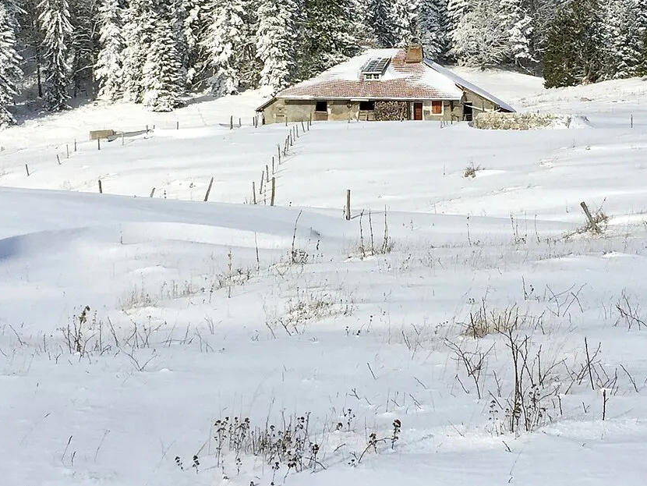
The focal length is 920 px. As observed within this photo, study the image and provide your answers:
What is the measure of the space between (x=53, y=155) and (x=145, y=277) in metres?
39.7

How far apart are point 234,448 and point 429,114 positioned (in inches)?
2290

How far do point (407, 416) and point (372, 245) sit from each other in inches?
423

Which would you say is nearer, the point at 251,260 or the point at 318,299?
the point at 318,299

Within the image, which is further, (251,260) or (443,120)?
(443,120)

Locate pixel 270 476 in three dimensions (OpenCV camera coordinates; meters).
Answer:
(-0.26, 1.15, 4.84)

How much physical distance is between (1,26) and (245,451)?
255 feet

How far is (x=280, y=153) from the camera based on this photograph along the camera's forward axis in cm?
4167

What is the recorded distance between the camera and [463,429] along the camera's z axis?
5.38m

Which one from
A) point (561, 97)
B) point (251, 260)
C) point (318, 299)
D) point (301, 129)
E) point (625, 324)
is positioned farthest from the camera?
point (561, 97)

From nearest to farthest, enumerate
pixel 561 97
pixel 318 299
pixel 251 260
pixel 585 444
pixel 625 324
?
pixel 585 444 < pixel 625 324 < pixel 318 299 < pixel 251 260 < pixel 561 97

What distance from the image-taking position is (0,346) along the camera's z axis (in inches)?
327

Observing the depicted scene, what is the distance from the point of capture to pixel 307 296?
10388 mm

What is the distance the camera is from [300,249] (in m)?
15.8

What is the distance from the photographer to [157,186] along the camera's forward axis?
3703 centimetres

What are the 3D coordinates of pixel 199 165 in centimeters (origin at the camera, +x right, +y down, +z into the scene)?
(-545, -344, 4091)

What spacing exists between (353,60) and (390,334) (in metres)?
59.6

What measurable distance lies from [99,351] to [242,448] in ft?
10.4

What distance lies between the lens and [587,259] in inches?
483

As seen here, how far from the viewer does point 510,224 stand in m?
20.8

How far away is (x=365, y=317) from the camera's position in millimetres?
9203

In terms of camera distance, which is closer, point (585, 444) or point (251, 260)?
point (585, 444)

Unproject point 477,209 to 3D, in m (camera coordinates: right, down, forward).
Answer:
(4.39, -0.96, 26.19)
